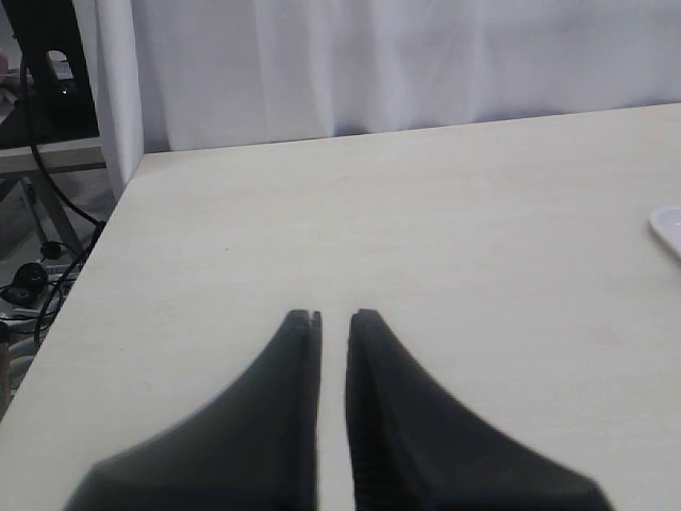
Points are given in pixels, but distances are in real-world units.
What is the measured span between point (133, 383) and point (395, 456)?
0.333m

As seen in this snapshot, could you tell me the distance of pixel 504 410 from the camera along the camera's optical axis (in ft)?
1.040

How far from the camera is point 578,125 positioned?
2.157ft

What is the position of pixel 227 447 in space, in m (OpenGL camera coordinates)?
(-0.013, -0.025, -0.061)

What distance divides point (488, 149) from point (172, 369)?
0.432m

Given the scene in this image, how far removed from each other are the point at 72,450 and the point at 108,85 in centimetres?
39.7

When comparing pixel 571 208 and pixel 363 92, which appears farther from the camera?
pixel 363 92

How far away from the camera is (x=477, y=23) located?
0.624 metres

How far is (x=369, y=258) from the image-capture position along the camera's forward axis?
453 millimetres

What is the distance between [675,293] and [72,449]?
423 millimetres

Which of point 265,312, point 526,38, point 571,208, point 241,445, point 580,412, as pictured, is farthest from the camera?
point 526,38

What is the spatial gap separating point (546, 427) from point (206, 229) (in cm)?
33.9

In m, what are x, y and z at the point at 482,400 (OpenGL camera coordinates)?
(0.089, -0.104, -0.324)

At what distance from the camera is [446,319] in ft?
1.260

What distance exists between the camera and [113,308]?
41.8 centimetres

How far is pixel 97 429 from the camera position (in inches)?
12.76

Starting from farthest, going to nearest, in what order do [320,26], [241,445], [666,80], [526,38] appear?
[666,80] > [526,38] > [320,26] > [241,445]

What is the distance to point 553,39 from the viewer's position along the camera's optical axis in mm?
644

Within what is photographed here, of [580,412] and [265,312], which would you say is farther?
[265,312]

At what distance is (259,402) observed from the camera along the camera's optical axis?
2.95 inches

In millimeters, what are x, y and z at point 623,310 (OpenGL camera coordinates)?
(205, -56, -381)

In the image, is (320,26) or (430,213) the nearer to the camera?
(430,213)

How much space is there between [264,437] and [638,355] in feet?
1.159
